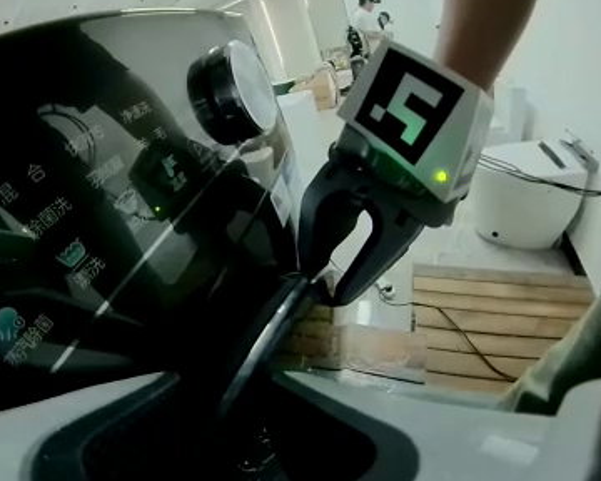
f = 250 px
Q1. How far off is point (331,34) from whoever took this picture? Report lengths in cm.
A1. 461.7 cm

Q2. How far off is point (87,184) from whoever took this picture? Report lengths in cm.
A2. 6.0 cm

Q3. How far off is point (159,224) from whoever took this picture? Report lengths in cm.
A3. 9.0 cm

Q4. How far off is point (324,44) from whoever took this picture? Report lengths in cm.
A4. 474.9 cm

